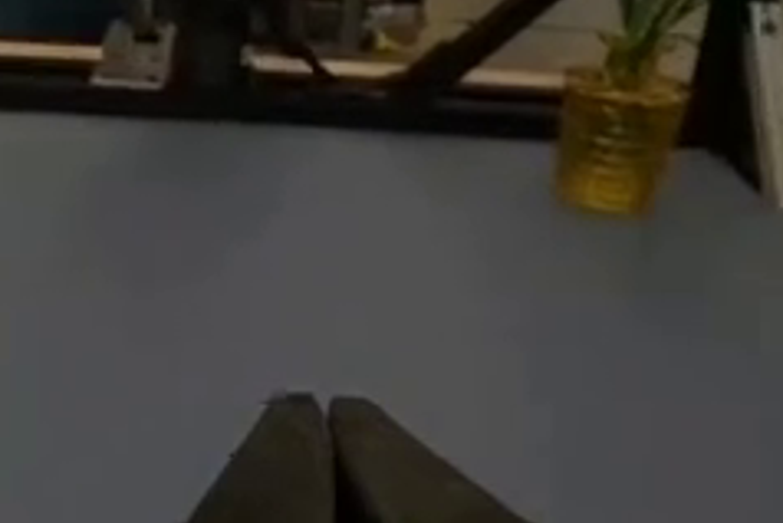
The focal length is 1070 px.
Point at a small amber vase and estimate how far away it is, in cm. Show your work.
Position in the image: (623, 146)
Opposite edges: (562, 137), (677, 143)
Size in the image = √((677 - 562)² + (143 - 137)²) = 115 px
Physical size ≈ 6.7 cm
Distance = focal length · physical size / size in the image = 1070 · 6.7 / 115 = 62.3 cm
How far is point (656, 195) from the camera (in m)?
0.665
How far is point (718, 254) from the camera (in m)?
0.597
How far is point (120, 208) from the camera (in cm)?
60.0
